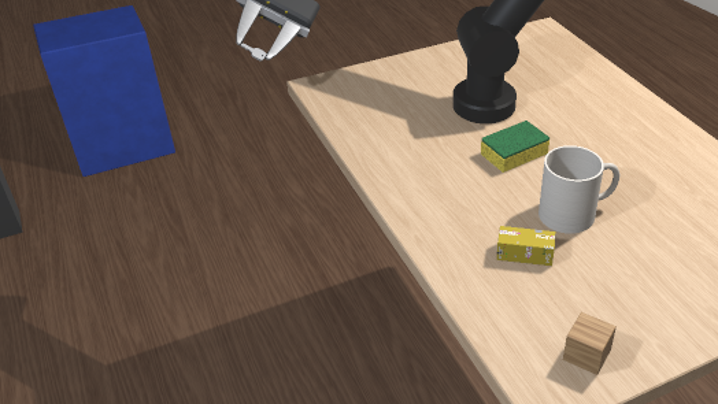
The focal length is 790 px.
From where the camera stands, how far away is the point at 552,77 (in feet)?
4.941

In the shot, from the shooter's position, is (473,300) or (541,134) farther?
(541,134)

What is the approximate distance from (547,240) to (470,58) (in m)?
0.371

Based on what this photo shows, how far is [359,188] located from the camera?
128.4 cm

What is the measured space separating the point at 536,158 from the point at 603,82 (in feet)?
0.961

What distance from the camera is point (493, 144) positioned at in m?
1.287

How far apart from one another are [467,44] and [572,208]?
35.7cm

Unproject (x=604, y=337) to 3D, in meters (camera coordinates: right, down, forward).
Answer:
(0.301, 0.166, 0.946)

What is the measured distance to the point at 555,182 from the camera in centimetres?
111.7

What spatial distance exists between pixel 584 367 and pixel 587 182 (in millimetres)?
274

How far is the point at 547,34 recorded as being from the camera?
5.375 feet

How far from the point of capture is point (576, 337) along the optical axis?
0.949 m

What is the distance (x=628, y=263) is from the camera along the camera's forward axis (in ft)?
3.627

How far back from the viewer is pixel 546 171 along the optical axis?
1.131m

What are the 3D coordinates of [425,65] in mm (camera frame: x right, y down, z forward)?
(132, -273, 1564)

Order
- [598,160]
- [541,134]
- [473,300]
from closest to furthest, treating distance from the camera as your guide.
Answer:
[473,300] < [598,160] < [541,134]
